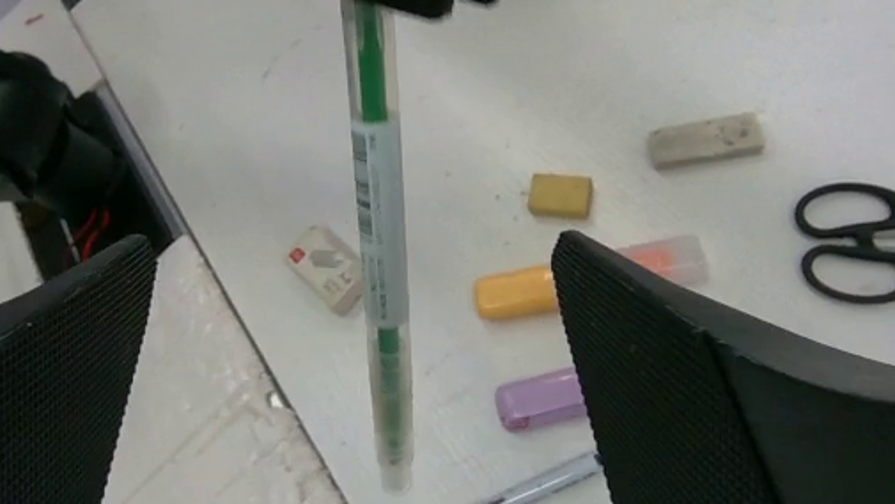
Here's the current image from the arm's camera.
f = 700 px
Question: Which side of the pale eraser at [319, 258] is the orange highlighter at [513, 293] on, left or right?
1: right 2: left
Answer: 1

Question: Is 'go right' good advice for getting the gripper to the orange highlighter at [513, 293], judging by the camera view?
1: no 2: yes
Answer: 2

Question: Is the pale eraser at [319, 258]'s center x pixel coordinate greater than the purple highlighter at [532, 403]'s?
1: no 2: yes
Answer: 1

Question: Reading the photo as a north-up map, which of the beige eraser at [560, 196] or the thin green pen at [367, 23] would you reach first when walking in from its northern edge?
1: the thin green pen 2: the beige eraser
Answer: 1

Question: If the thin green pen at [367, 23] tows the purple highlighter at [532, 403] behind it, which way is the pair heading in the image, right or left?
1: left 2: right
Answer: 1

